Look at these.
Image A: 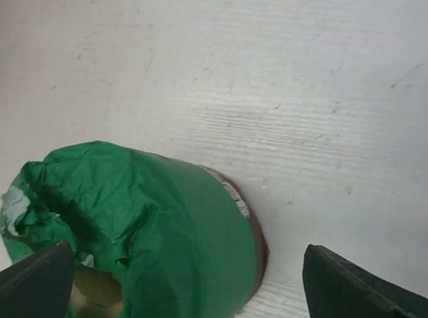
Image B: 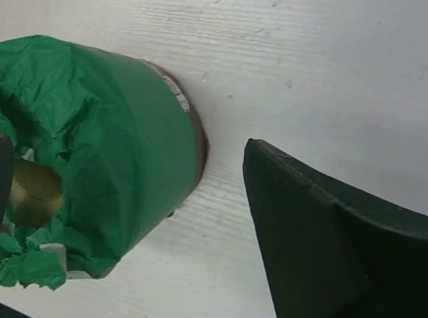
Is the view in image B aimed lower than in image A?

yes

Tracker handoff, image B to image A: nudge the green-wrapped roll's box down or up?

down

